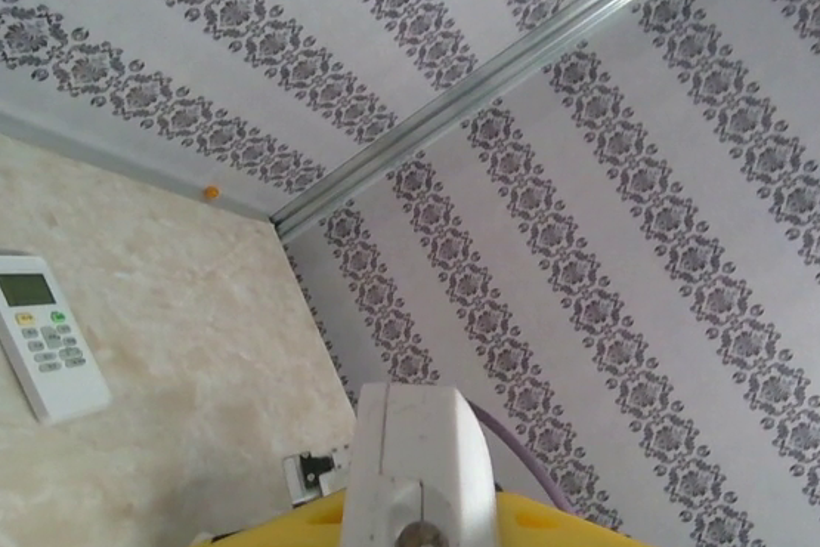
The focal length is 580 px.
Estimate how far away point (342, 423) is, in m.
0.742
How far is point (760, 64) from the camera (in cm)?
70.5
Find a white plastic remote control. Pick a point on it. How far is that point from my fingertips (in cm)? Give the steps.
Where the fingertips would meet: at (432, 520), depth ≈ 9.4 cm
White plastic remote control: at (50, 358), depth ≈ 41.3 cm
Forward = object depth - fingertip depth = 41.3 - 9.4 = 31.9 cm
Right of the fingertips ≈ -27.1 cm
Down from the fingertips ≈ 0.2 cm
Total distance = sqrt(forward^2 + right^2 + down^2) = sqrt(31.9^2 + (-27.1)^2 + 0.2^2) = 41.9 cm
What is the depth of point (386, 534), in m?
0.058
